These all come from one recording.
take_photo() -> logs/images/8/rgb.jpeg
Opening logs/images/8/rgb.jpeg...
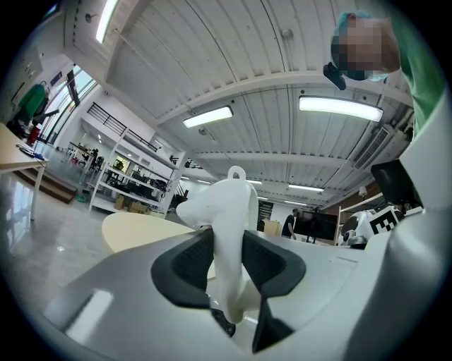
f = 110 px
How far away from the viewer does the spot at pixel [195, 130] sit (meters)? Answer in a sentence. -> Along the camera's viewing axis, the spot at pixel [195, 130] is 2.8 meters out.
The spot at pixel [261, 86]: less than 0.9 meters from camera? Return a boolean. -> False
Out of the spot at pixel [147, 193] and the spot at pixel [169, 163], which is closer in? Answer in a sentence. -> The nearer to the camera, of the spot at pixel [147, 193] and the spot at pixel [169, 163], is the spot at pixel [169, 163].
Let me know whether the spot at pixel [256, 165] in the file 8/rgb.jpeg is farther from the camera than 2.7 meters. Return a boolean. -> True
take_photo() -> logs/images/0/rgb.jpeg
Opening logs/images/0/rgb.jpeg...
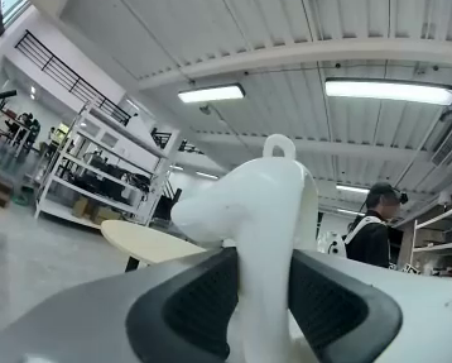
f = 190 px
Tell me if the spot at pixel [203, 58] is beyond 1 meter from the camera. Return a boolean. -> True
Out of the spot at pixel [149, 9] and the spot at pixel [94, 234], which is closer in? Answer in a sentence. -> Weighing the spot at pixel [149, 9] against the spot at pixel [94, 234] for camera distance, the nearer is the spot at pixel [149, 9].
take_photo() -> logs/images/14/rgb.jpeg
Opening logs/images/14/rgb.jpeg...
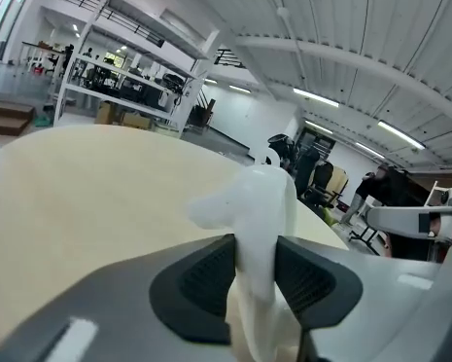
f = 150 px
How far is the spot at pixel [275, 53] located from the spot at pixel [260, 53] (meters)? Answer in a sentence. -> The spot at pixel [275, 53] and the spot at pixel [260, 53] sit about 0.5 meters from each other.
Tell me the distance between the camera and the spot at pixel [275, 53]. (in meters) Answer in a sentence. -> By my estimate, the spot at pixel [275, 53] is 2.4 meters from the camera.
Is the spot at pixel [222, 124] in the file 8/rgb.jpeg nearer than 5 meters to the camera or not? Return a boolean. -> True
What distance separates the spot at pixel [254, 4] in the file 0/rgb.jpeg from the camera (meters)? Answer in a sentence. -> The camera sees the spot at pixel [254, 4] in the file 0/rgb.jpeg at a depth of 1.3 meters.
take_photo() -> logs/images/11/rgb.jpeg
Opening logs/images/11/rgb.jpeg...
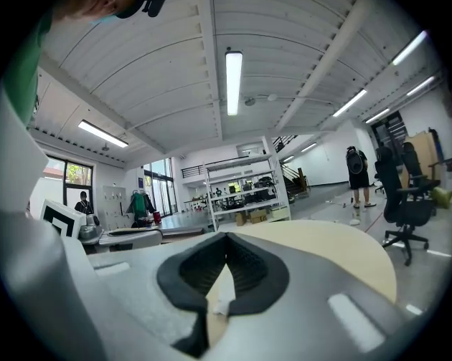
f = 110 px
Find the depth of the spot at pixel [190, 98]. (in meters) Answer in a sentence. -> Seen from the camera, the spot at pixel [190, 98] lies at a depth of 1.7 meters.
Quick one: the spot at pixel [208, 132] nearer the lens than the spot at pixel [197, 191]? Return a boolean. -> True
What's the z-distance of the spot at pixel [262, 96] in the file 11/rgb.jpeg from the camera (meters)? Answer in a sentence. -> By my estimate, the spot at pixel [262, 96] in the file 11/rgb.jpeg is 1.9 meters from the camera.
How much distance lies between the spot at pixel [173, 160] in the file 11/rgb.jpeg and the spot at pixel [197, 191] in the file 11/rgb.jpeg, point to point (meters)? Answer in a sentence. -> The 3D distance between the spot at pixel [173, 160] in the file 11/rgb.jpeg and the spot at pixel [197, 191] in the file 11/rgb.jpeg comes to 2.1 meters.
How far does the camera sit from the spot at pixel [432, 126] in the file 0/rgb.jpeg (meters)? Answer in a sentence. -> Seen from the camera, the spot at pixel [432, 126] in the file 0/rgb.jpeg lies at a depth of 1.5 meters.
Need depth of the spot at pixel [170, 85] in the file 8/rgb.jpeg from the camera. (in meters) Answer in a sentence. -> The z-distance from the camera to the spot at pixel [170, 85] in the file 8/rgb.jpeg is 1.6 meters.
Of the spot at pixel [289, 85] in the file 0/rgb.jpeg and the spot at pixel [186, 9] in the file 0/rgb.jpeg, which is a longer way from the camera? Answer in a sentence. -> Between the spot at pixel [289, 85] in the file 0/rgb.jpeg and the spot at pixel [186, 9] in the file 0/rgb.jpeg, the object deeper in the scene is the spot at pixel [289, 85] in the file 0/rgb.jpeg.
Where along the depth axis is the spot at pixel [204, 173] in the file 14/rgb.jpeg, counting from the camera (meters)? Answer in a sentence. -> Seen from the camera, the spot at pixel [204, 173] in the file 14/rgb.jpeg lies at a depth of 0.5 meters.
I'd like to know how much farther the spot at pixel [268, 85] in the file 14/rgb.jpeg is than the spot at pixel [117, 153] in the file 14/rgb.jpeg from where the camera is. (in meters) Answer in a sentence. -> The spot at pixel [268, 85] in the file 14/rgb.jpeg sits deeper in the scene than the spot at pixel [117, 153] in the file 14/rgb.jpeg, by 3.7 meters.
